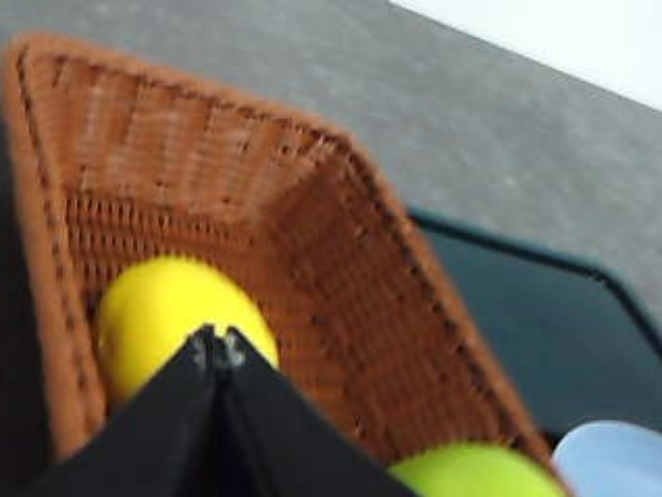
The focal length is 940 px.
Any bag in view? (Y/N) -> N
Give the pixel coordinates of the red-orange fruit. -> Red-orange fruit not visible
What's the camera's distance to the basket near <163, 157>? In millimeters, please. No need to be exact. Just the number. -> 433
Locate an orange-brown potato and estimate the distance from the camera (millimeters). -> No orange-brown potato visible
